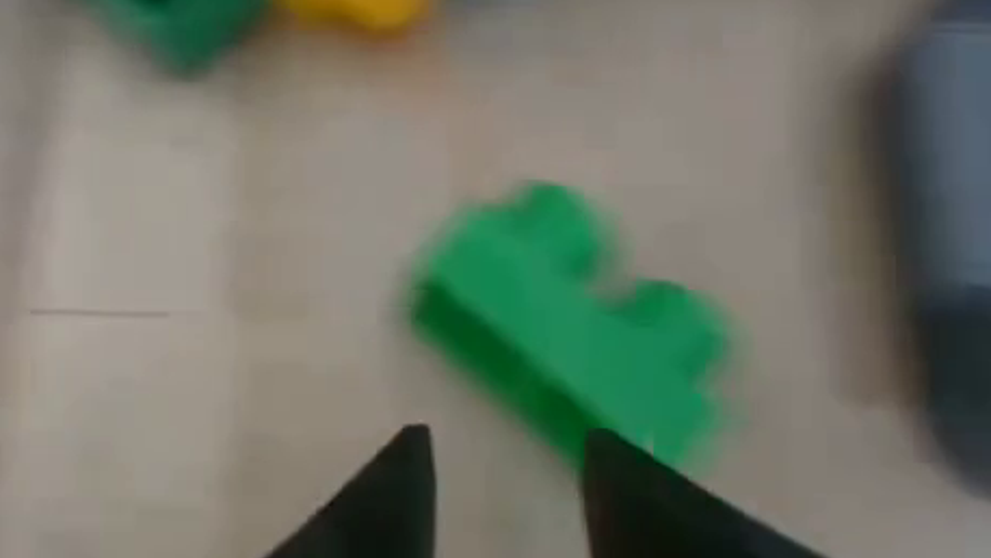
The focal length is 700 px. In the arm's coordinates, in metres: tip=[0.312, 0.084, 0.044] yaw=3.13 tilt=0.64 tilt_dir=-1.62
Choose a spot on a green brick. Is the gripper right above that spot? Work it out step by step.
Green brick: pixel (574, 349)
Going straight down, the gripper lands at: (493, 478)
Gap right in the picture ≈ 0.013 m
Gap up in the picture ≈ 0.021 m
Picture right, in the arm's axes = (cos(yaw), sin(yaw)) = (cos(3.13), sin(3.13)) = (-1.000, 0.012)
Picture up, in the arm's axes = (-sin(yaw), cos(yaw)) = (-0.012, -1.000)
Move = gap right × picture right + gap up × picture up = 0.013 × (-1.000, 0.012) + 0.021 × (-0.012, -1.000) = (-0.013, -0.021) m
Target = tip + move = (0.312, 0.084) + (-0.013, -0.021) = (0.299, 0.063) m
Distance to move = √((-0.013)² + (-0.021)²) = 0.025 m
Lined up (within 0.02 m)? 0.025 ≥ 0.02, so no
